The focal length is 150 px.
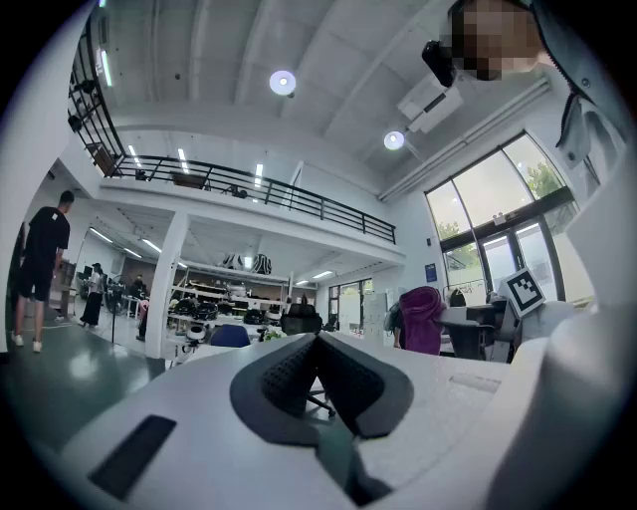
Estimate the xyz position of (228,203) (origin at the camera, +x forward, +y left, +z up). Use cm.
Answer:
(228.8, 149.3, 90.1)

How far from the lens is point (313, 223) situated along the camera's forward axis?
2.885m

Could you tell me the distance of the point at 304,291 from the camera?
6.736 metres

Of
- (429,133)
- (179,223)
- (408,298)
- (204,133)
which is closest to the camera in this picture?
(408,298)

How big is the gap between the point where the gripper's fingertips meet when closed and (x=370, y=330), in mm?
4776

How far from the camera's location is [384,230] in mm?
4284

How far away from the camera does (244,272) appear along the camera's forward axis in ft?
7.606

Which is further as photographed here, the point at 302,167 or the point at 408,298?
the point at 302,167

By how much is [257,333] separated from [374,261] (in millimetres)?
3820

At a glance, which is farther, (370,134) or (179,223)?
(370,134)

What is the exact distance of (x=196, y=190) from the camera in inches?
82.11

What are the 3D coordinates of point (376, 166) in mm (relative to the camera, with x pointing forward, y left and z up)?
(4735, -2191, 3224)

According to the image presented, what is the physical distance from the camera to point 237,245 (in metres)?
3.888

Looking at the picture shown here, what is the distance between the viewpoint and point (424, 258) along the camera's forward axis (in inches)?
134.84

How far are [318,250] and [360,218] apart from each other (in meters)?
1.426

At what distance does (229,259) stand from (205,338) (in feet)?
4.548

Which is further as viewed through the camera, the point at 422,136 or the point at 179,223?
the point at 422,136

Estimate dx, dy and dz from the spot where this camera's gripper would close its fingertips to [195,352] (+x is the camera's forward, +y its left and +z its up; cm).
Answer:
(59.5, 77.0, -55.5)

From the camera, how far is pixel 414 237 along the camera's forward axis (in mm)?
3791

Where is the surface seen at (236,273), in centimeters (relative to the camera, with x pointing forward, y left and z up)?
(225.8, 128.1, -27.8)

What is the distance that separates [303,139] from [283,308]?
4618 mm

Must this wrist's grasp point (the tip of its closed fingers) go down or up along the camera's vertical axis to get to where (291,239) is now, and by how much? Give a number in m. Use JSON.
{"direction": "up", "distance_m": 0.375}

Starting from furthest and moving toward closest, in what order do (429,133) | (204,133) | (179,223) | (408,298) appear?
(429,133), (204,133), (179,223), (408,298)

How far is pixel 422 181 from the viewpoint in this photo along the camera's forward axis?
12.795 feet

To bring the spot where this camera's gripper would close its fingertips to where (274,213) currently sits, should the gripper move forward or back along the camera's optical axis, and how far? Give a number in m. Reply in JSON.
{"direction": "forward", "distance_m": 2.493}

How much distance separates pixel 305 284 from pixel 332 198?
418.4 cm

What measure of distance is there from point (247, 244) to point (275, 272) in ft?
8.490
